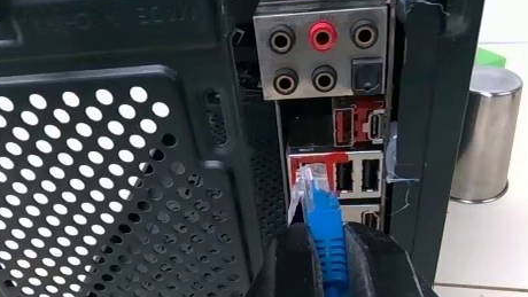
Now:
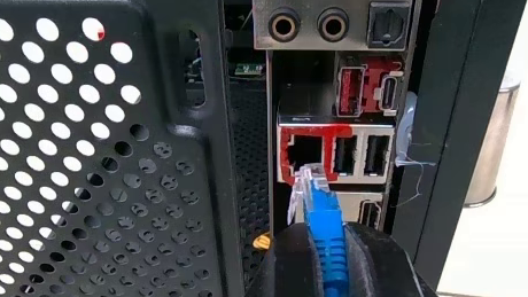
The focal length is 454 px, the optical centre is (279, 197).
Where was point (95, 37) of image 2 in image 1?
[140, 99]
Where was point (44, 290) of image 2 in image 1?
[105, 296]
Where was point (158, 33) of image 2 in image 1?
[188, 94]
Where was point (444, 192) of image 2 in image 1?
[430, 201]
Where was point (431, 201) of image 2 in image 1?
[420, 209]
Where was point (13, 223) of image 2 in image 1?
[80, 242]
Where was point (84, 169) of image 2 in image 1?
[135, 198]
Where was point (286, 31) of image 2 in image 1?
[287, 86]
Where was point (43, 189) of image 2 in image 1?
[103, 215]
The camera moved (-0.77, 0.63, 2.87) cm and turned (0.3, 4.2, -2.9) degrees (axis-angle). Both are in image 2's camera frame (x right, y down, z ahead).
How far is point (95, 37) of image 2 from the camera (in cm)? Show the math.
In image 1: (140, 99)
Lens distortion: small
Without the rotation = (140, 99) rotated by (-0.3, -4.2, 2.9) degrees = (108, 91)
Disparity in y = 91 - 37 = 54 px
Pixels from centre = 91 - 197 = -106 px
Depth = (focal length · move down - pixels from centre · move ahead) / disparity = (454 · 0.63 - (-106) · 2.87) / 54 = (286.02 - (-304.22)) / 54 = 590.24 / 54 = 10.9 cm
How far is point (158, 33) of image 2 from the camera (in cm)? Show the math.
In image 1: (188, 94)
Lens distortion: small
Without the rotation = (188, 94) rotated by (-0.3, -4.2, 2.9) degrees = (158, 89)
Disparity in y = 89 - 33 = 56 px
Pixels from centre = 89 - 197 = -108 px
Depth = (focal length · move down - pixels from centre · move ahead) / disparity = (454 · 0.63 - (-108) · 2.87) / 56 = (286.02 - (-309.96)) / 56 = 595.98 / 56 = 10.6 cm
